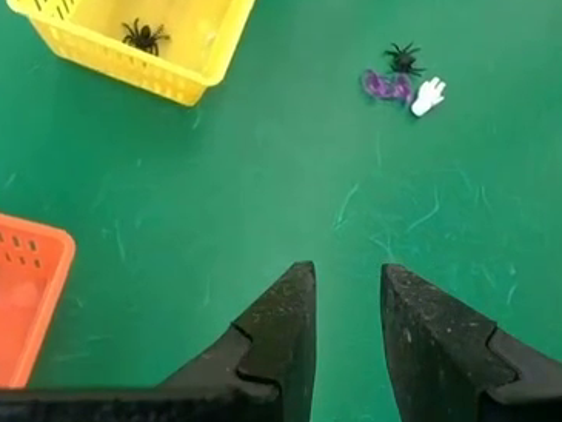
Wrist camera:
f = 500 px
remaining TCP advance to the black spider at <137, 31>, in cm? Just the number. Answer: 23.9
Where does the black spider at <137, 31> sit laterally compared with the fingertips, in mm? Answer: 118 to the left
